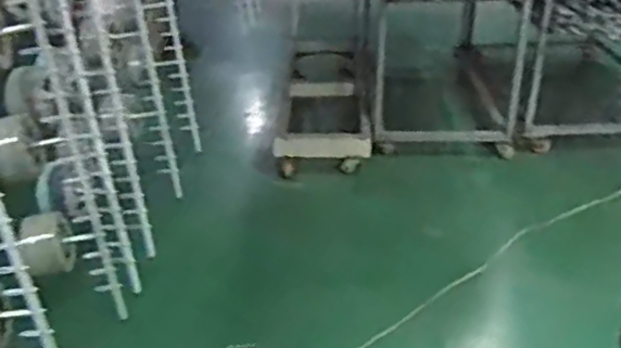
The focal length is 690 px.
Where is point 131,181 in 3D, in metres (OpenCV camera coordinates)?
(-0.445, 0.019, 1.670)

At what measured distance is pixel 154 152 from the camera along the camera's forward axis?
2.006 meters

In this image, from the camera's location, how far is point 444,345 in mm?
2439

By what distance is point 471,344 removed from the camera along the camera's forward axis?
2.474m

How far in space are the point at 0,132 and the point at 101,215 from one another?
11.09 inches

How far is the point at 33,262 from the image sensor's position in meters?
1.347

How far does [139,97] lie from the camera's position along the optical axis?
184.0cm

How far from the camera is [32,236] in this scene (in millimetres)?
1367

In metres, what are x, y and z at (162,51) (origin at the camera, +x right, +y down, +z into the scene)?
(-0.471, -0.387, 2.142)

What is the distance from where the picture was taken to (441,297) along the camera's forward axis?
2.450 m

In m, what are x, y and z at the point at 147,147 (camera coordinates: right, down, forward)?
(-0.485, -0.077, 1.992)

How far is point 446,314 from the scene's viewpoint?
2.445 metres

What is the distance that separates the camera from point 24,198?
1459 millimetres

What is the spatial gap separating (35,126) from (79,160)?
0.124 metres

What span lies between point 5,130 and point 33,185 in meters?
0.161
